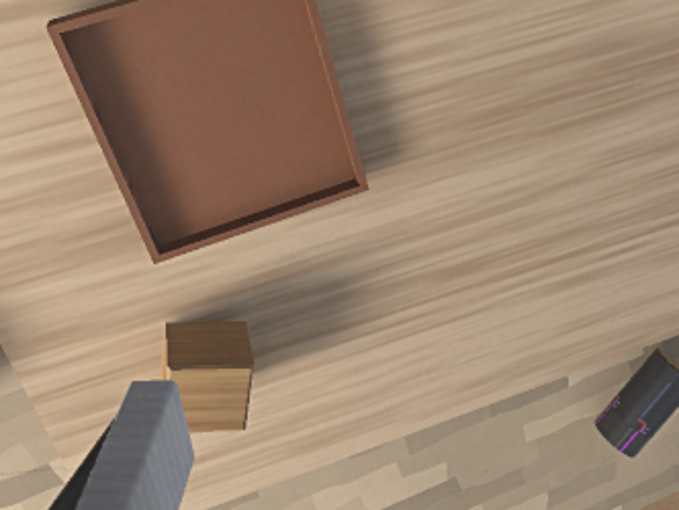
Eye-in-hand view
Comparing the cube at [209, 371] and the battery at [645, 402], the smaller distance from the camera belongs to the cube.
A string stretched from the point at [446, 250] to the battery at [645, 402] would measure 5in.
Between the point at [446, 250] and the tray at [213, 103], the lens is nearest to the tray at [213, 103].
